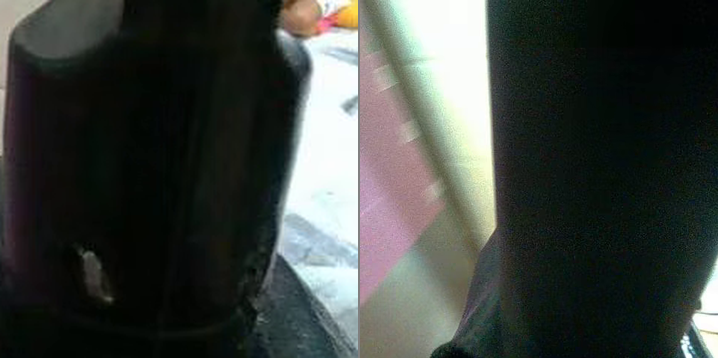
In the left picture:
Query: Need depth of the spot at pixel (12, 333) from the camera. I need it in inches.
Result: About 2.4in.
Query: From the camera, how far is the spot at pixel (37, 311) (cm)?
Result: About 5.8cm.
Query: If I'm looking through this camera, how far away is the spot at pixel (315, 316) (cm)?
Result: About 6.9cm.
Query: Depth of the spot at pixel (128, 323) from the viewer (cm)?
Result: About 5.7cm.
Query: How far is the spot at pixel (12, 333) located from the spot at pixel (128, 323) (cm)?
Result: About 1.1cm.
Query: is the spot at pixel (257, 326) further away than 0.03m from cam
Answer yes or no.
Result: Yes.
